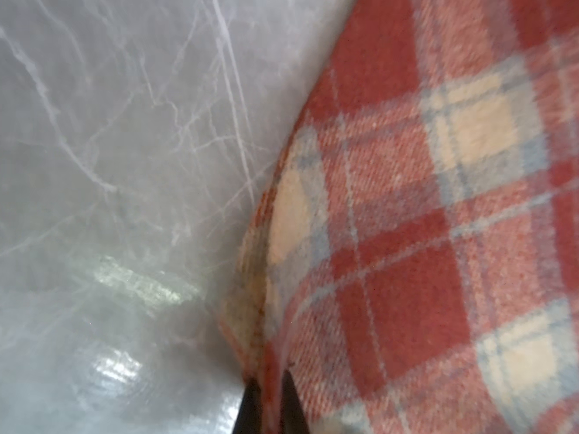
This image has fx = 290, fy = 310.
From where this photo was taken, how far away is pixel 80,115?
It's 9.6 cm away.
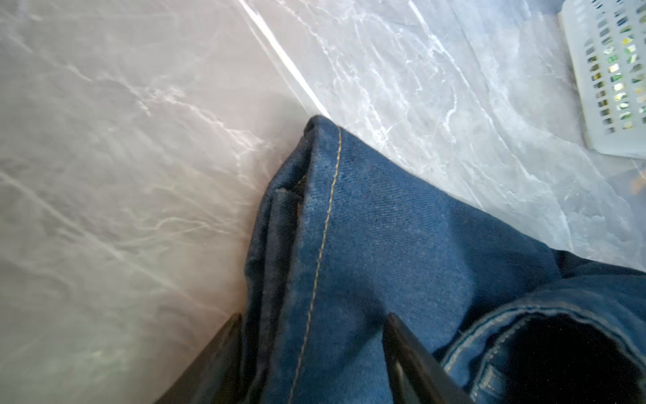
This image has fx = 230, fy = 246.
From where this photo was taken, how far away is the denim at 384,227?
It's 10.8 cm away.
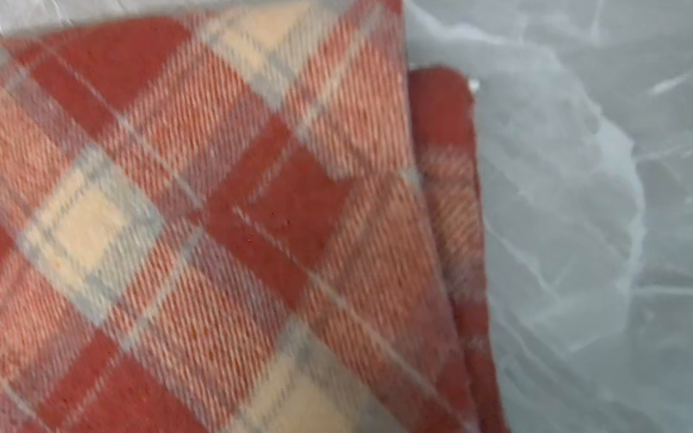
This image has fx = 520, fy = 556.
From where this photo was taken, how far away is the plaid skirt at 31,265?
It's 15.9 cm away.
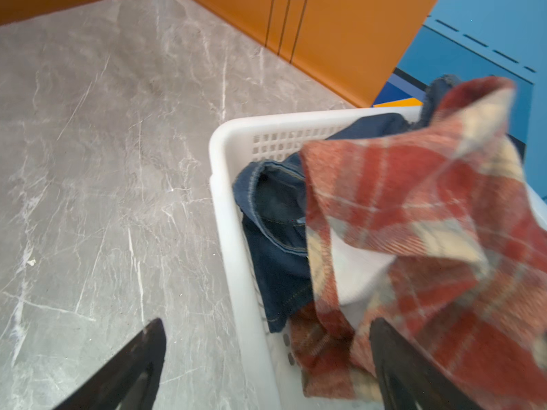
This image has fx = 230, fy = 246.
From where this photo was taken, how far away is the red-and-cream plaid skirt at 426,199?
It's 13.8 cm away.
